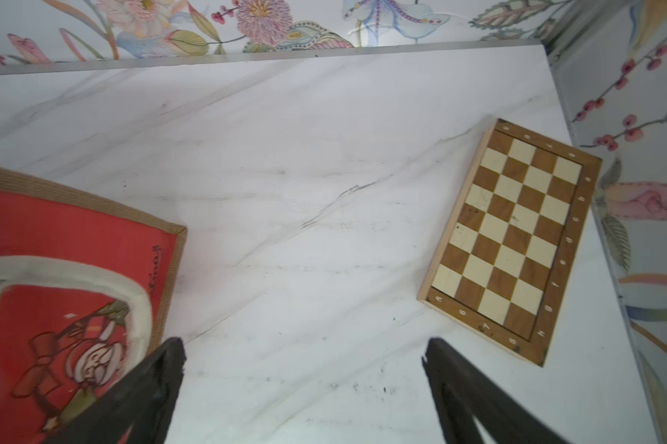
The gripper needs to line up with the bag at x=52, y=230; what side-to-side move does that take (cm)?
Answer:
left 18 centimeters
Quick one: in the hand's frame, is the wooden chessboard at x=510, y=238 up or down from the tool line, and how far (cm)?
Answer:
down 6 centimeters
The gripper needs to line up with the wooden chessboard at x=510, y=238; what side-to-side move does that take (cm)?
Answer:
right 23 centimeters
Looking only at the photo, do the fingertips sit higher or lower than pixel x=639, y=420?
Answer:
higher
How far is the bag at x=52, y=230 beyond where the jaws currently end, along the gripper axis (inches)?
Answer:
3 inches
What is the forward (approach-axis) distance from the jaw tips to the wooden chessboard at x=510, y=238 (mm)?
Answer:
179 millimeters
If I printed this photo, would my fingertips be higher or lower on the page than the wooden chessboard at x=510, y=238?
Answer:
lower
